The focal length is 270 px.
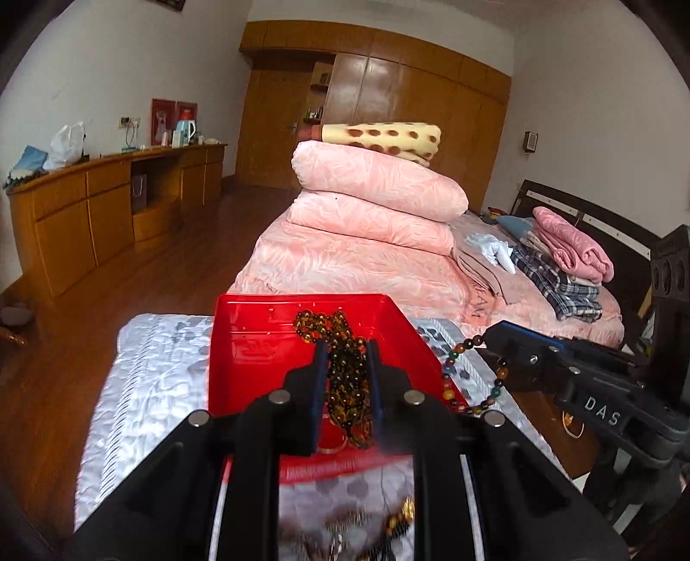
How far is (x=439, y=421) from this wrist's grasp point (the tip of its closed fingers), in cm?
7.0

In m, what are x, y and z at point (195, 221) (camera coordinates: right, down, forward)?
(-1.287, -0.527, 1.948)

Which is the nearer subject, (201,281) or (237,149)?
(201,281)

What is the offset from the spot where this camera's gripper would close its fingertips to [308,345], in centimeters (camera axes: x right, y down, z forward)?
(-5.4, 5.3, 23.5)

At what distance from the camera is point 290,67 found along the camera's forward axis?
283.4 centimetres

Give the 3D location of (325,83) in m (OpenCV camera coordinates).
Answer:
(-0.276, -2.564, 2.698)

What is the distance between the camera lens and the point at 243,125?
326.4cm

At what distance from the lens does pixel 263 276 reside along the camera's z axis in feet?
2.494

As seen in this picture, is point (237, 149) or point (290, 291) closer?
point (290, 291)

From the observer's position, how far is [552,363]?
98mm

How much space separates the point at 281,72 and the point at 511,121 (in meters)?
3.256

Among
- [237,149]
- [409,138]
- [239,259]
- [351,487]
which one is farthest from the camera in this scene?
[237,149]

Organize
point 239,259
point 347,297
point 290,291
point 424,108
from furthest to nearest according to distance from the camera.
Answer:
point 424,108 > point 239,259 > point 290,291 > point 347,297

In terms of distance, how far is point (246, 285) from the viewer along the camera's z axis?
76.1 cm

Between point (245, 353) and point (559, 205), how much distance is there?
250.9 centimetres

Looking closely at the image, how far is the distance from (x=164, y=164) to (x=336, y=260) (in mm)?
1860

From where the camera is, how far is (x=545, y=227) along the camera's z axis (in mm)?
955

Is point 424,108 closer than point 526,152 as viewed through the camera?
No

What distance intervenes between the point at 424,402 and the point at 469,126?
370.2 centimetres

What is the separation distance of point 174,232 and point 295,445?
2135mm

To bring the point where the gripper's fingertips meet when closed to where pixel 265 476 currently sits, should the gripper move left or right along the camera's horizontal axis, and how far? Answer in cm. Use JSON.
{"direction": "left", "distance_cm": 1.9}

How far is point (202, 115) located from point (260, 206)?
136.5 centimetres

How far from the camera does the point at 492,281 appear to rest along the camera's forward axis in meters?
0.829

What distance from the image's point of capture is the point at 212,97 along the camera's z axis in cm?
227.3

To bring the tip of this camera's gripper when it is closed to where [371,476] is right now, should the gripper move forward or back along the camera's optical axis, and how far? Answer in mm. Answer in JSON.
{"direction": "forward", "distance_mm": 83}

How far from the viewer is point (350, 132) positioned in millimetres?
833

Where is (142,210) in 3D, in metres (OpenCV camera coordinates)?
(-1.382, -0.493, 1.353)
